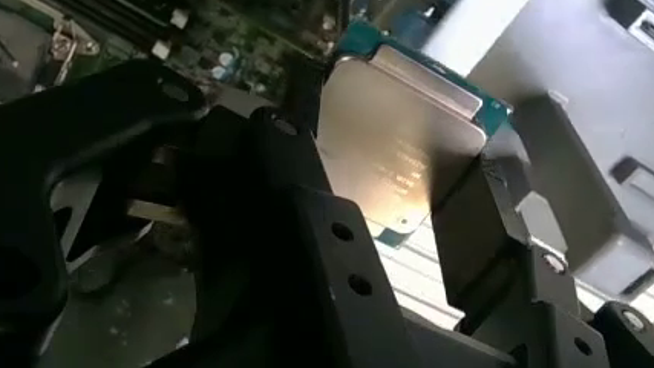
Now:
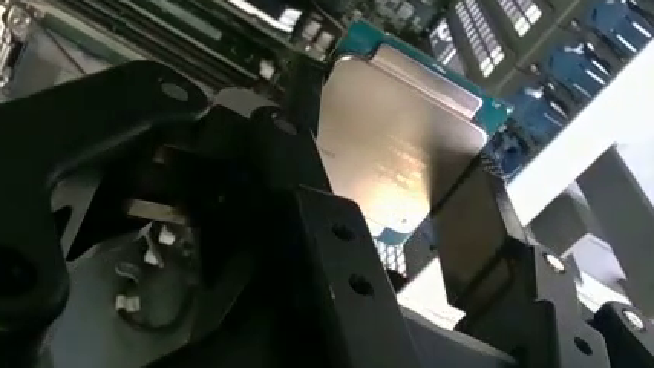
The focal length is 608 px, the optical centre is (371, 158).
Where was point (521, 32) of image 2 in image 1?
out of view
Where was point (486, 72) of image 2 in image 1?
[379, 0]
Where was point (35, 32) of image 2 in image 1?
out of view
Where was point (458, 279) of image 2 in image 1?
on the gripper
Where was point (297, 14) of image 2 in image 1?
out of view
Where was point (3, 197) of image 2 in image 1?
on the gripper
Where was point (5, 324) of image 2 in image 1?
on the gripper
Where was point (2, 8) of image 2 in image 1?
out of view
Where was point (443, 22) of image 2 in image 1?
out of view
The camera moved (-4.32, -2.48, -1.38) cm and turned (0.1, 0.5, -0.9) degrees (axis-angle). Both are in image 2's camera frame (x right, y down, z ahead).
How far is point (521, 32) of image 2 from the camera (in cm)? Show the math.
Match in image 1: out of view, so can't triangulate
Depth by eye ≈ 23.0 cm
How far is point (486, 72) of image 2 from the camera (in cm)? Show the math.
Match in image 1: (379, 0)
Lens distortion: small
Corrected for the turn = (379, 0) rotated by (-0.1, -0.5, 0.9) degrees = (376, 1)
Disparity in x = 376 - 486 = -110 px
Pixels from centre = 376 - 371 = 5 px
Depth = (focal length · move right - pixels from centre · move ahead) / disparity = (608 · (-4.32) - 5 · (-1.38)) / (-110) = (-2626.56 - (-6.9)) / (-110) = -2619.66 / (-110) = 23.8 cm
